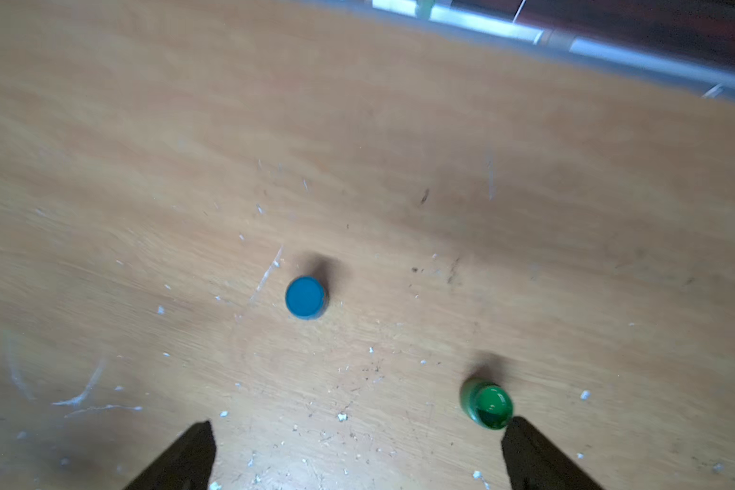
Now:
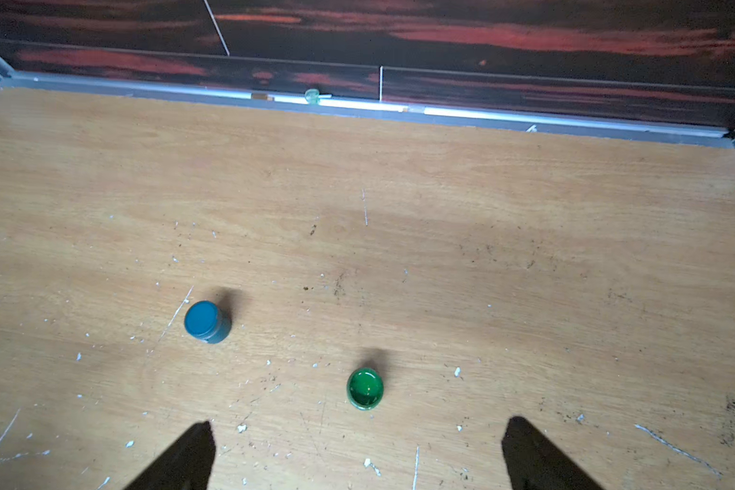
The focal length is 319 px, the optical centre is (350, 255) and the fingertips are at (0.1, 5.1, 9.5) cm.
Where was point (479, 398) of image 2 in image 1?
[606, 428]
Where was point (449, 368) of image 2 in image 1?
[575, 389]
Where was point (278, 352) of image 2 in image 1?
[381, 340]
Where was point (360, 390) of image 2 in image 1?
[484, 407]
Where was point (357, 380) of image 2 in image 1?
[482, 395]
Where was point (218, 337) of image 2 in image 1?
[317, 316]
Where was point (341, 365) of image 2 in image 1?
[453, 366]
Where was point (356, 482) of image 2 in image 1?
out of view
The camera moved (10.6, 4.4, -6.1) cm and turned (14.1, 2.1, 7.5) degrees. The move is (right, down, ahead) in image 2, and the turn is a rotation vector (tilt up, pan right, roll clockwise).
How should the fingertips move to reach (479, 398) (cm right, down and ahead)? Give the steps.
Match in image 1: (606, 428)
Lens distortion: small
With the camera's turn undone = (606, 428) rotated by (-14.1, -2.1, -7.5) degrees = (657, 496)
Disparity in x = 657 − 479 = 178 px
Pixels from centre = 657 − 350 = 307 px
Depth = (focal length × move right − pixels from centre × move ahead) ÷ disparity = (319 × 10.6 − 307 × (-6.1)) ÷ 178 = (3381.4 − (-1872.7)) ÷ 178 = 5254.1 ÷ 178 = 29.5 cm
Right of the camera ≈ 12.0 cm
Down from the camera ≈ 12.3 cm
From the fingertips = (right, down, depth) − fingertips = (12.0, 12.3, 29.5) − (0.1, 5.1, 9.5) = (11.9, 7.2, 20.0) cm
Between the fingers? no
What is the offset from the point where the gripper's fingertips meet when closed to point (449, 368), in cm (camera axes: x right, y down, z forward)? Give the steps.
Match in image 1: (575, 389)
Lens distortion: small
With the camera's turn undone = (575, 389) rotated by (-14.1, -2.1, -7.5) degrees = (609, 453)
Disparity in x = 609 − 449 = 160 px
Pixels from centre = 609 − 350 = 259 px
Depth = (focal length × move right − pixels from centre × move ahead) ÷ disparity = (319 × 10.6 − 259 × (-6.1)) ÷ 160 = (3381.4 − (-1579.9)) ÷ 160 = 4961.3 ÷ 160 = 31.0 cm
Right of the camera ≈ 9.6 cm
Down from the camera ≈ 10.2 cm
From the fingertips = (right, down, depth) − fingertips = (9.6, 10.2, 31.0) − (0.1, 5.1, 9.5) = (9.5, 5.1, 21.5) cm
Between the fingers? no
